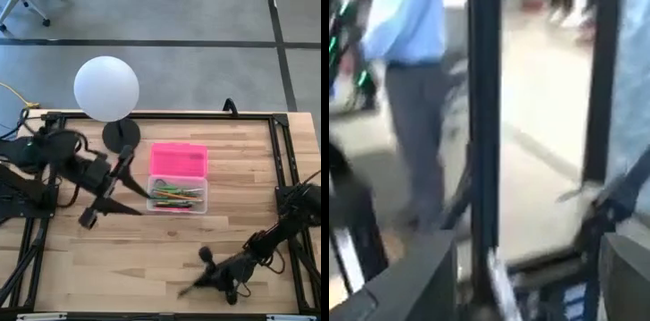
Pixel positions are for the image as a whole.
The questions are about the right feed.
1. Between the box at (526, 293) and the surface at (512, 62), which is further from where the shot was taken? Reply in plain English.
The surface at (512, 62), I'd say.
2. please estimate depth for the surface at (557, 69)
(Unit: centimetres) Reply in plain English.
Around 392 cm.
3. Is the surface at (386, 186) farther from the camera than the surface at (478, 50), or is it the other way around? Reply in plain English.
The surface at (386, 186) is more distant.
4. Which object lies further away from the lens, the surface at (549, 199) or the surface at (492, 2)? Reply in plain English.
That would be the surface at (549, 199).
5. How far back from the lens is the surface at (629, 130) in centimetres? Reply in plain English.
It's 269 cm away.
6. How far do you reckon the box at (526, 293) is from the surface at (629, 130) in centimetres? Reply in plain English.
It comes to 206 cm.
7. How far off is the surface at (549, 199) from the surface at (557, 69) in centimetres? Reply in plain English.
They're about 146 cm apart.
